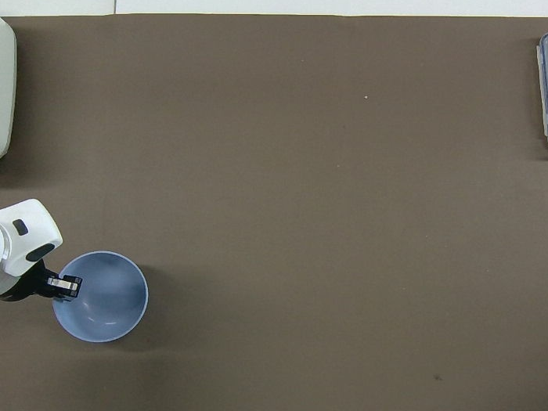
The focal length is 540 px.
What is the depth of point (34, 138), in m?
0.880
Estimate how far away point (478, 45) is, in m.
0.892
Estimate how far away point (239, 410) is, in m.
0.830
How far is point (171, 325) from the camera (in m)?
0.845
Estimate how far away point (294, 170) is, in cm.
87.6
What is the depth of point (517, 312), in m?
0.846
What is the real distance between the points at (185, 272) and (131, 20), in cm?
43.3
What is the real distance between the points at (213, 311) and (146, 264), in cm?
13.0
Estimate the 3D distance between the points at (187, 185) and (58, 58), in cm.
30.6
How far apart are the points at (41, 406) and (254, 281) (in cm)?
37.5
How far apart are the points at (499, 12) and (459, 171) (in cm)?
28.2
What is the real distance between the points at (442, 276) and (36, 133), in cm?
70.2
